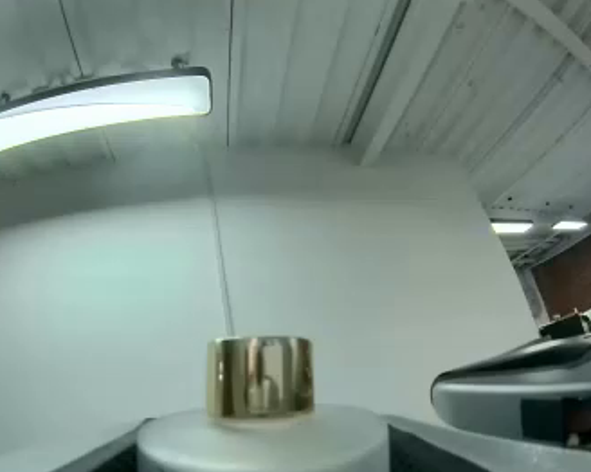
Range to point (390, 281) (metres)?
Approximately 1.40 metres

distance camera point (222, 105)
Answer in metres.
Approximately 1.48 metres

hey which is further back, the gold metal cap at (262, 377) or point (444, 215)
Point (444, 215)

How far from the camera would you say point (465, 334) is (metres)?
Approximately 1.33 metres

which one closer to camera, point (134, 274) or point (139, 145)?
Point (134, 274)

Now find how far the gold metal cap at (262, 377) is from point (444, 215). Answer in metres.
Approximately 2.06 metres

